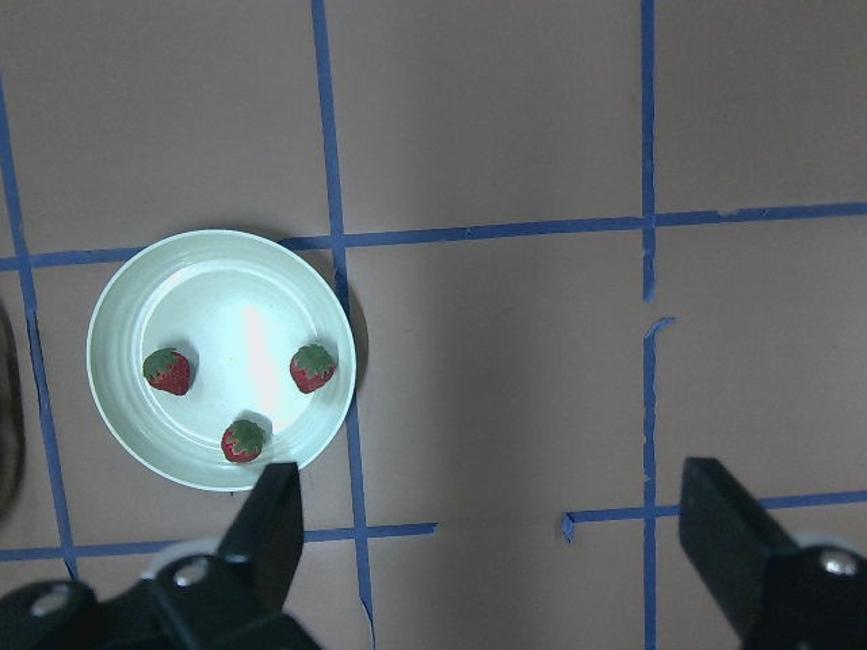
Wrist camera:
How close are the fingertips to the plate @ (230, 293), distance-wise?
0.371 meters.
